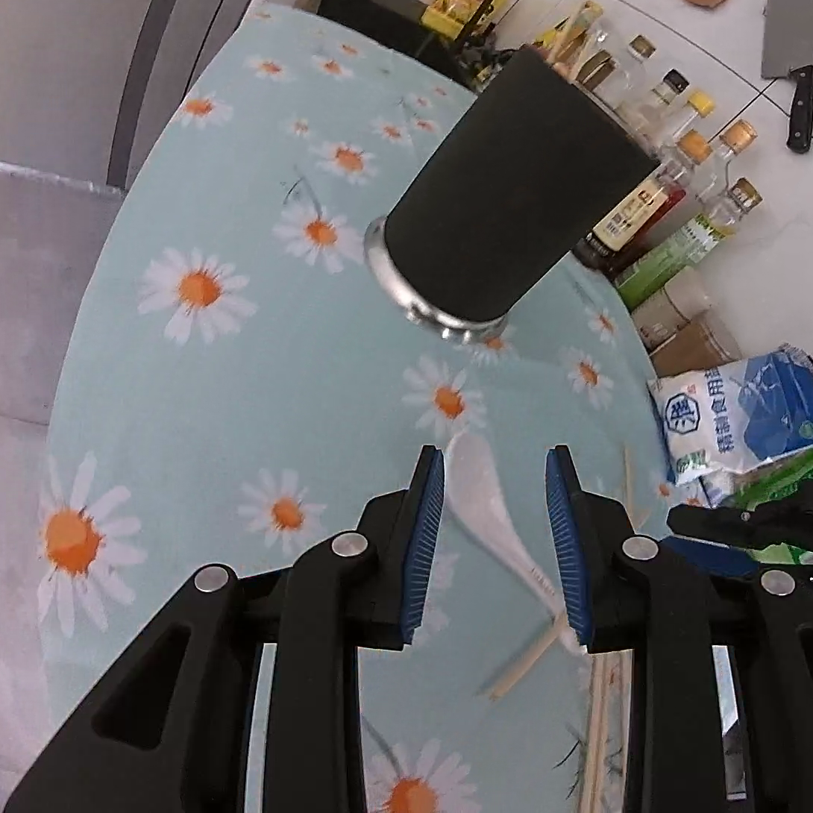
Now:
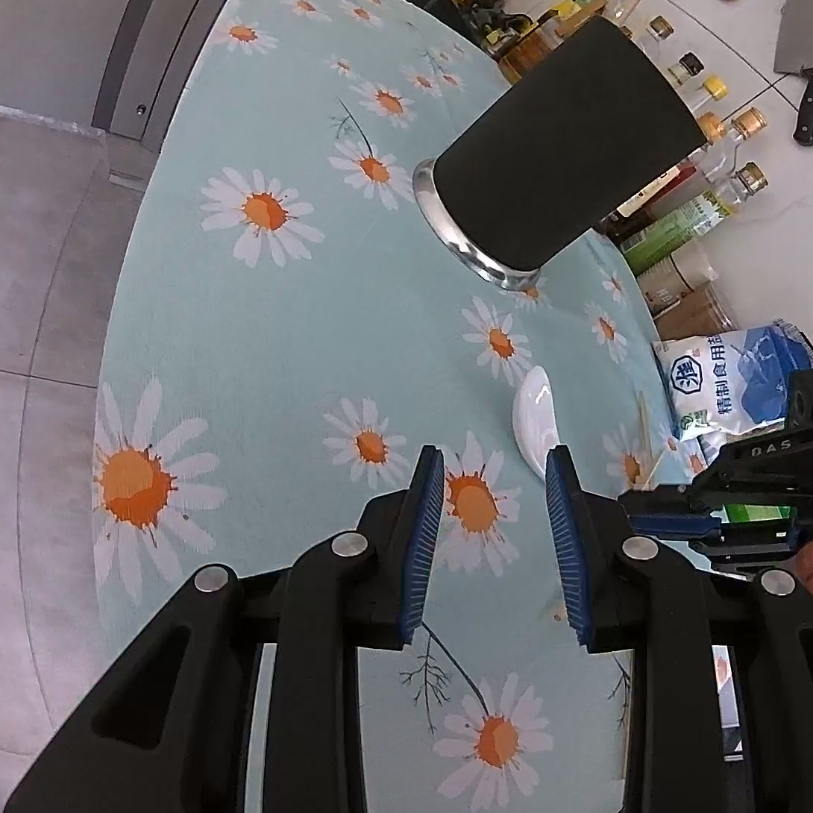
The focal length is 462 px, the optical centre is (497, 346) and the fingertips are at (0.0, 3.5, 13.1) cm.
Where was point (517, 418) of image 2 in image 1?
[455, 483]
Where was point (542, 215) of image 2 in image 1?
[491, 264]
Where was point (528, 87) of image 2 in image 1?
[462, 133]
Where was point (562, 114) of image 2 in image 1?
[494, 157]
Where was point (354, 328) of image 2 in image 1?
[281, 398]
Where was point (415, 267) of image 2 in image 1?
[356, 330]
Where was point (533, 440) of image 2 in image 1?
[469, 505]
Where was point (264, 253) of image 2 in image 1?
[194, 330]
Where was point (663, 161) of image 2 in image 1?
[608, 192]
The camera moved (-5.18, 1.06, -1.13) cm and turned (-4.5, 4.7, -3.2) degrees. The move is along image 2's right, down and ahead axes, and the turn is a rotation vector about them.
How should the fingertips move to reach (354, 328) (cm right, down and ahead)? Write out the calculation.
Same point in image 1: (281, 398)
Lens distortion: too large to triangulate
Depth by eye ≈ 19.6 cm
Right of the camera ≈ -6.3 cm
Down from the camera ≈ -0.8 cm
Offset = (right, down, depth) - fingertips = (-6.3, -0.8, 19.6) - (0.0, 3.5, 13.1) = (-6.3, -4.3, 6.5) cm
Between the fingers? no
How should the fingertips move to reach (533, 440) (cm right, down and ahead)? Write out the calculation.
Same point in image 1: (469, 505)
Lens distortion: small
Without the rotation = (469, 505) rotated by (4.5, -4.7, 3.2) degrees = (424, 464)
Disparity in x = 424 - 533 = -109 px
Pixels from centre = 424 - 497 = -73 px
Depth = (focal length * move right - pixels from centre * move ahead) / disparity = (462 * (-5.18) - (-73) * (-1.13)) / (-109) = (-2393.16 - 82.49) / (-109) = -2475.65 / (-109) = 22.7 cm
Right of the camera = (x - centre x) * depth / focal length = (533 - 497) * 22.7 / 462 = 1.8 cm
Down from the camera = (y - centre y) * depth / focal length = (440 - 346) * 22.7 / 462 = 4.6 cm
Offset = (right, down, depth) - fingertips = (1.8, 4.6, 22.7) - (0.0, 3.5, 13.1) = (1.8, 1.1, 9.6) cm
Between the fingers? no
